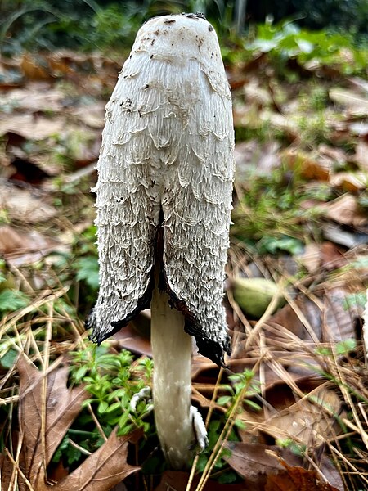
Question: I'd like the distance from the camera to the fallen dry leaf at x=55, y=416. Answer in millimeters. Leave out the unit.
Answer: 291

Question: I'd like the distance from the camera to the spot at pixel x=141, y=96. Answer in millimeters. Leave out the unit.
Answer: 238

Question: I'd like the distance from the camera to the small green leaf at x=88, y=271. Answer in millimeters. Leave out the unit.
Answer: 356

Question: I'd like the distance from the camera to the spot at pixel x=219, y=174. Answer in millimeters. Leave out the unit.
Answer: 248

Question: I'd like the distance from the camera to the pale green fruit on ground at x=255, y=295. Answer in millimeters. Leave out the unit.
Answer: 378

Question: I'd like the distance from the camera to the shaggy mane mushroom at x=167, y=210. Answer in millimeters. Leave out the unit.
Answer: 245

